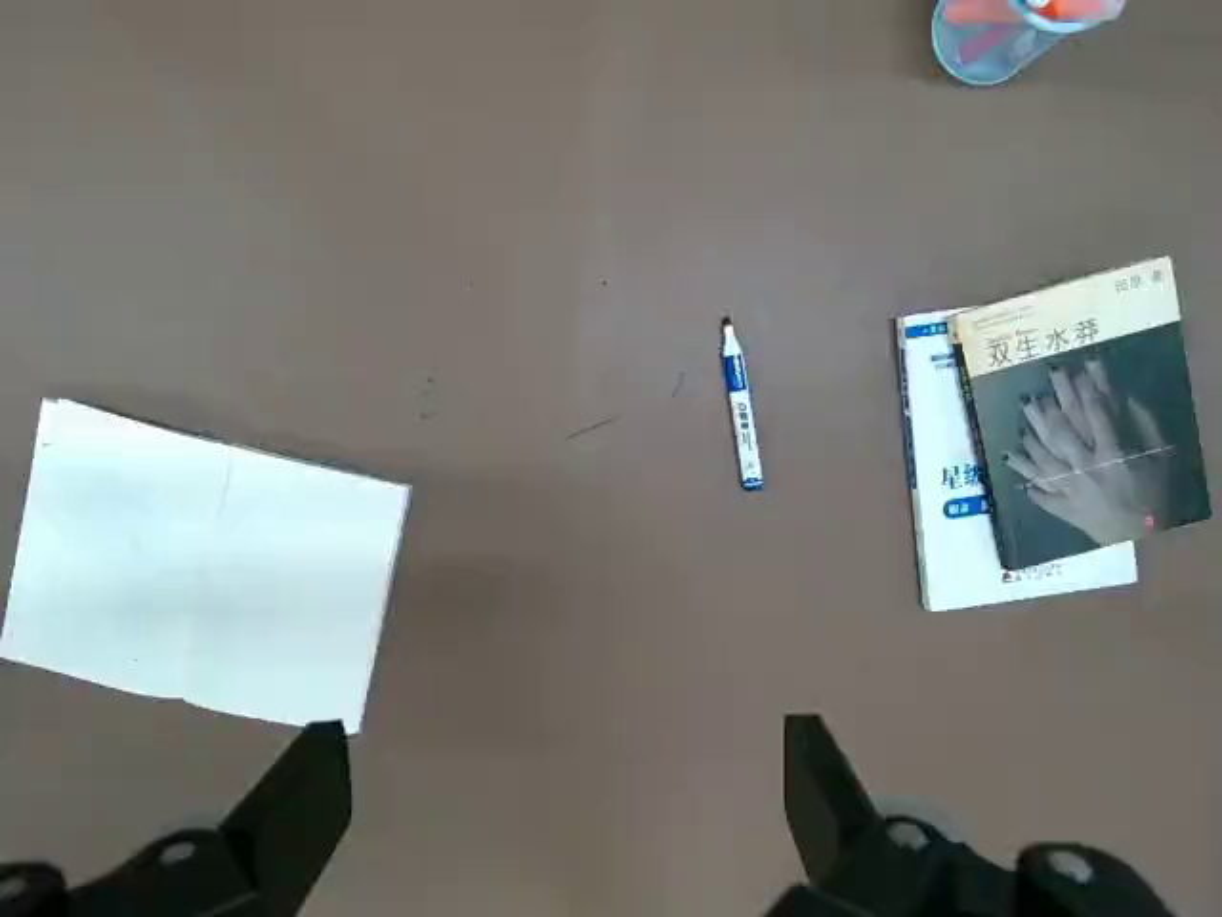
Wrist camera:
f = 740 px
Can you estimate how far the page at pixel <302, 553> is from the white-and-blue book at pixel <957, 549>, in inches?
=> 20.5 inches.
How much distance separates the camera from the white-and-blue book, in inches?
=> 23.4 inches.
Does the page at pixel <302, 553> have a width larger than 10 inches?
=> No.
